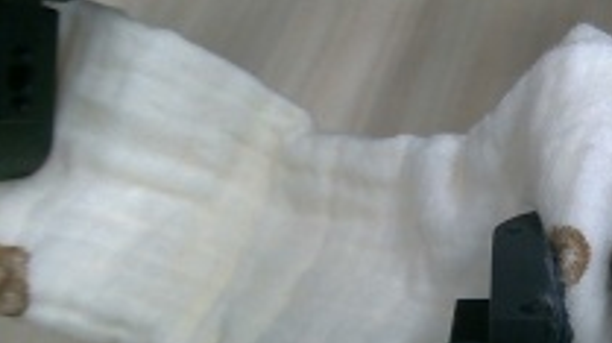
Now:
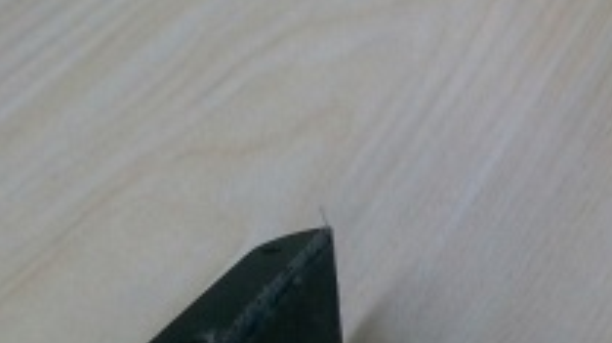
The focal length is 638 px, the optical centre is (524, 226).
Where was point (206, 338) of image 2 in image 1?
on the gripper
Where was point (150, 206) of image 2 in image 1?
out of view
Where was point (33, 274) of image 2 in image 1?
out of view
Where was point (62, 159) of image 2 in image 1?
out of view
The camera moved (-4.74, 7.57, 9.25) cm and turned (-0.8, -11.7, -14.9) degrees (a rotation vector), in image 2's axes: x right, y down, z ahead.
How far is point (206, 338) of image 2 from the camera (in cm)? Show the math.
In image 1: it moves with the camera, so can't triangulate
Depth by eye ≈ 6.3 cm
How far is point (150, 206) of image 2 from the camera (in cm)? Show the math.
In image 1: out of view, so can't triangulate
Depth by eye ≈ 12.0 cm
